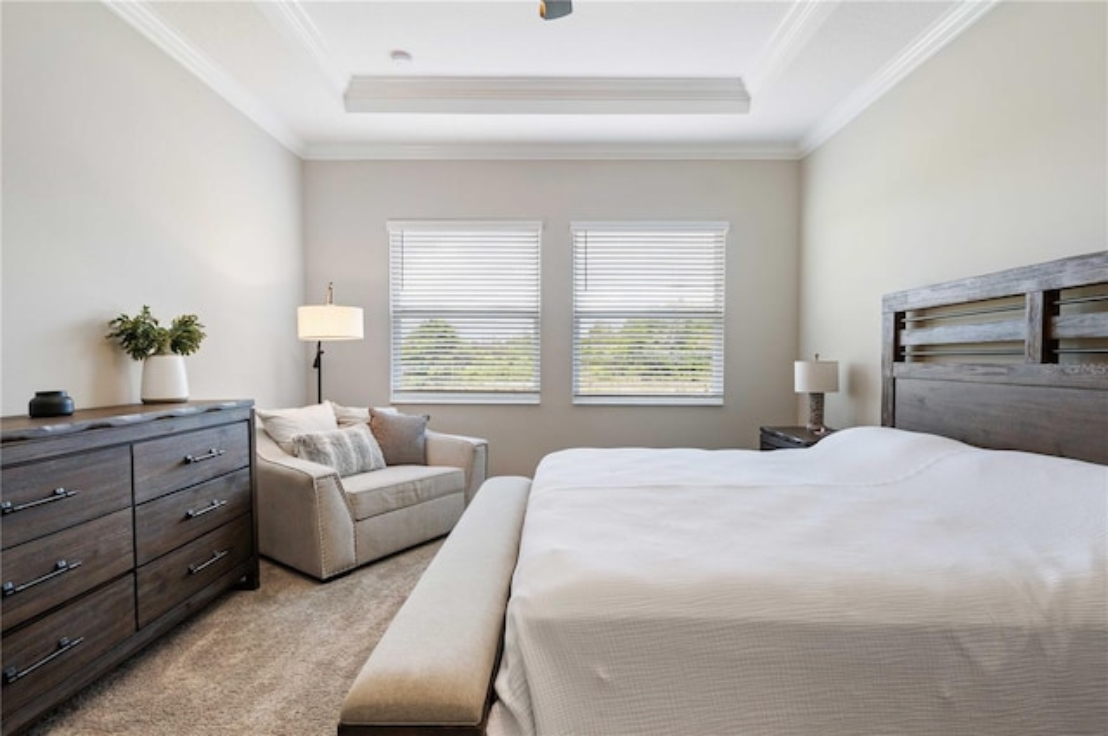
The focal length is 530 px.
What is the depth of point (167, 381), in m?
2.387
